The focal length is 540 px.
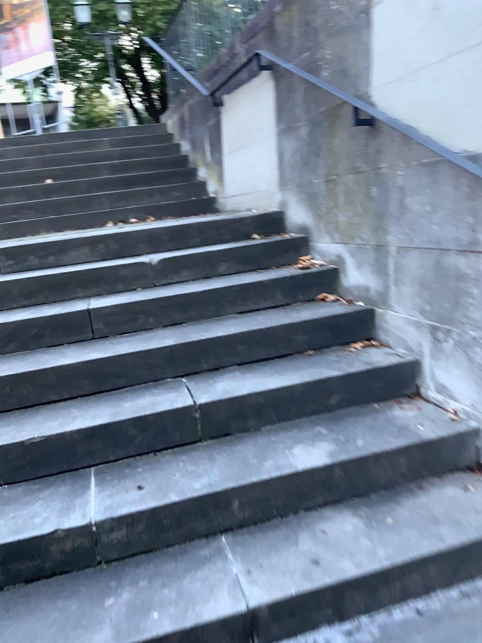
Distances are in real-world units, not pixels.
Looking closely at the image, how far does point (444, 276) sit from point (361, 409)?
1.91 feet

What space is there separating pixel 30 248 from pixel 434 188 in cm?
217

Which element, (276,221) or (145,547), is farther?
(276,221)

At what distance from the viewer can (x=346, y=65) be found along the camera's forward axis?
243 cm

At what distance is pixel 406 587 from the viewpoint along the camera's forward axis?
1427 millimetres

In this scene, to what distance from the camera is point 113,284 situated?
2701 millimetres

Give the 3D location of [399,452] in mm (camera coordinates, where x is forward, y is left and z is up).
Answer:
(1755, -521, -451)

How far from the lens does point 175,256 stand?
2.86m

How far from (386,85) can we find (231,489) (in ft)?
5.44

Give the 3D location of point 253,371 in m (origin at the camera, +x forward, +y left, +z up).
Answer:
(2.18, -0.06, -0.23)

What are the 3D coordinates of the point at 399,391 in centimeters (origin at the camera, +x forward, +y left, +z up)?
(210, -62, -30)

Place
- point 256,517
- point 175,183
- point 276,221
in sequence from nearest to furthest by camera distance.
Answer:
point 256,517
point 276,221
point 175,183

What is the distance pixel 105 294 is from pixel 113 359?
0.56 metres

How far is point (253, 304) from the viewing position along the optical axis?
8.46 feet

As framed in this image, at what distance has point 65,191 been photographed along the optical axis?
4641 mm

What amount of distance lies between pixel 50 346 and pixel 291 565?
1390 millimetres

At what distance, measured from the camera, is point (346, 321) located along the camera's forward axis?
2.35 metres

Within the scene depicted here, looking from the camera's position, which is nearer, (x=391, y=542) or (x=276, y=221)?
(x=391, y=542)

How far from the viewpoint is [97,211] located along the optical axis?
441cm

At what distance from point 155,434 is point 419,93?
1.55 meters

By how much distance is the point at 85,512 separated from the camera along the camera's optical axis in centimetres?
159

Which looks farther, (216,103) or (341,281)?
(216,103)

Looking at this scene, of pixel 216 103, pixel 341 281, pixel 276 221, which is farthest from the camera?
pixel 216 103
